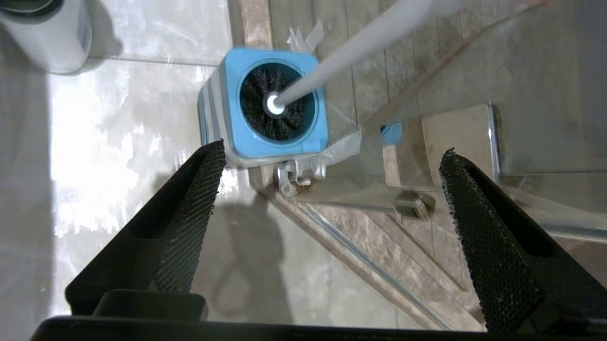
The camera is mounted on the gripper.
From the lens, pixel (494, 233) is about 89 millimeters away.
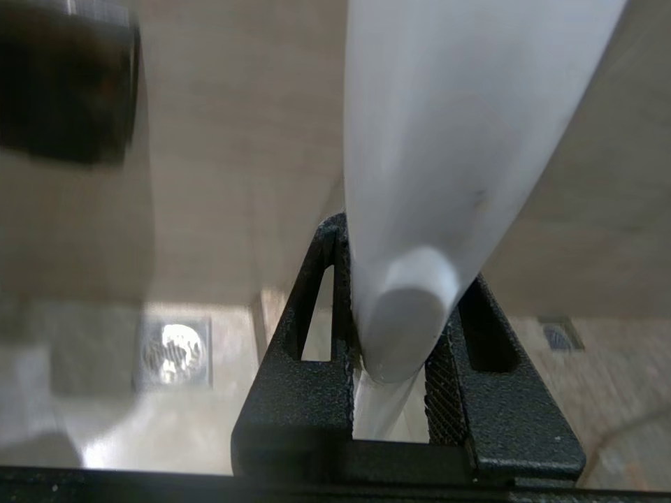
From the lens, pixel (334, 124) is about 470 millimeters away.
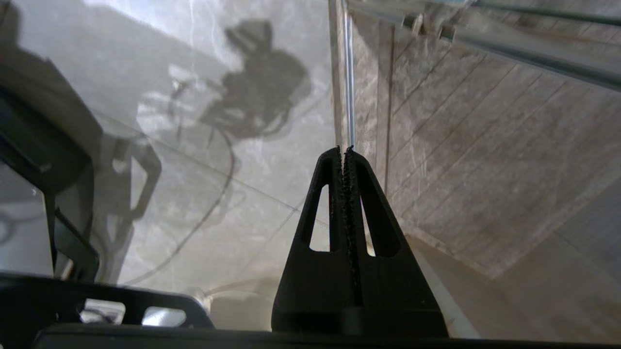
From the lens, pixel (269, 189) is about 688 millimeters away.
